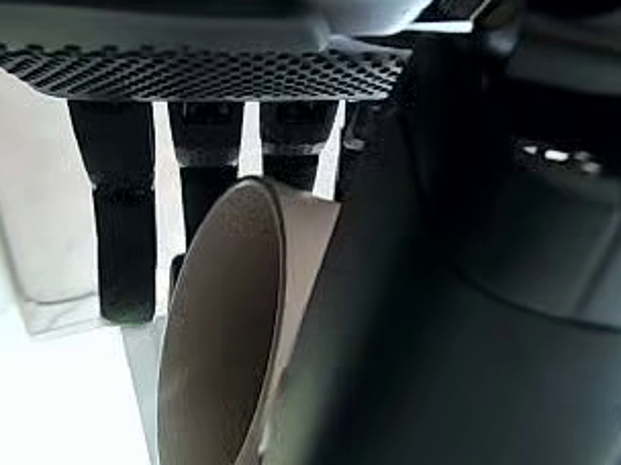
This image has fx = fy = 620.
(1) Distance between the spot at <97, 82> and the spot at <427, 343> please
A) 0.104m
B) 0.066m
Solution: B
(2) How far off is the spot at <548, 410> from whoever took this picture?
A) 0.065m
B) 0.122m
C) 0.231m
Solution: A
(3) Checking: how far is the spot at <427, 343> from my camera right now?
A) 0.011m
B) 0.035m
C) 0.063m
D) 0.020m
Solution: C
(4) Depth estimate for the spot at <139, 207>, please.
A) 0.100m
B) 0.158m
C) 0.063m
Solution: B
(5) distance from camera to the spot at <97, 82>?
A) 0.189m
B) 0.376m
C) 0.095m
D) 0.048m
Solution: C
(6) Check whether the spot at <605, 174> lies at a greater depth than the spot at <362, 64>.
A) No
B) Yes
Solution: A
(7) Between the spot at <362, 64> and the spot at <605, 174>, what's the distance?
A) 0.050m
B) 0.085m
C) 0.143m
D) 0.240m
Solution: A
